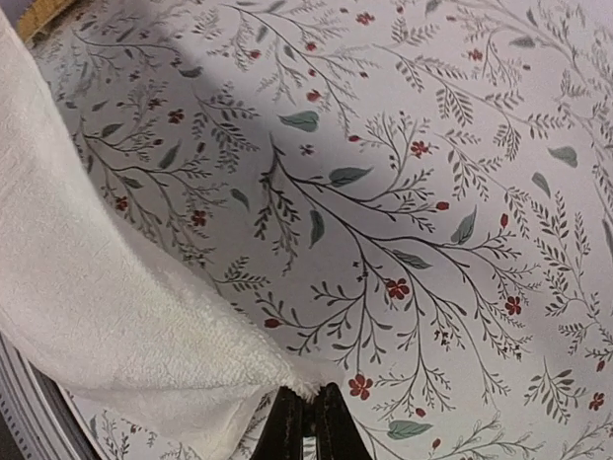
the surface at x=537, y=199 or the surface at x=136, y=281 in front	the surface at x=136, y=281
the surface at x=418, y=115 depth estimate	246 mm
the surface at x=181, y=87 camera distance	291 mm
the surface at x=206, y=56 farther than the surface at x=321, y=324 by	59 mm
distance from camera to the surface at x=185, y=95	288 mm
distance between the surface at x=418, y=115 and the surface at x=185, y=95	211 mm
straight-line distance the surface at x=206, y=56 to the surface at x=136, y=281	238 mm
